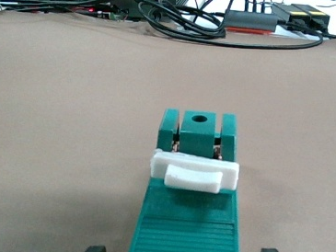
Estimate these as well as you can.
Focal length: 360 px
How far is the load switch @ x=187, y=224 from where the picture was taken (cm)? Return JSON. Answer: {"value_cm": 14.6}
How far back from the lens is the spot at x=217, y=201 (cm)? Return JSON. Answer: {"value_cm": 15.7}
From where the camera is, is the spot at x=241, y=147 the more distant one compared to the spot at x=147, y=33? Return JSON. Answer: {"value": false}
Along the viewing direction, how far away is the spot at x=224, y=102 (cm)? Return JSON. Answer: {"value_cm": 33.5}
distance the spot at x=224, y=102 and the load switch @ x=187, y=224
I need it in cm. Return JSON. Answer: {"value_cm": 20.4}
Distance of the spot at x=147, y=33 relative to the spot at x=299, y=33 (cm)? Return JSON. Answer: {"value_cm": 27.7}
